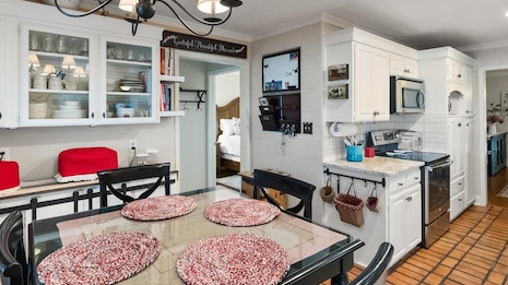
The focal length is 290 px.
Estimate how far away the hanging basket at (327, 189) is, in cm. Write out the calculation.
Edge pixels: (326, 181), (333, 202)
Real span ≈ 22.2 cm
Span in the image = sqrt((333 - 326)^2 + (202 - 181)^2) = 22 px
Depth = focal length * real span / span in the image = 290 * 22.2 / 22 = 292.6 cm
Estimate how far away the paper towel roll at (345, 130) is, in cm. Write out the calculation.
Edge pixels: (329, 129), (357, 129)
Real span ≈ 32.6 cm
Span in the image = 357 - 329 = 28 px
Depth = focal length * real span / span in the image = 290 * 32.6 / 28 = 337.6 cm
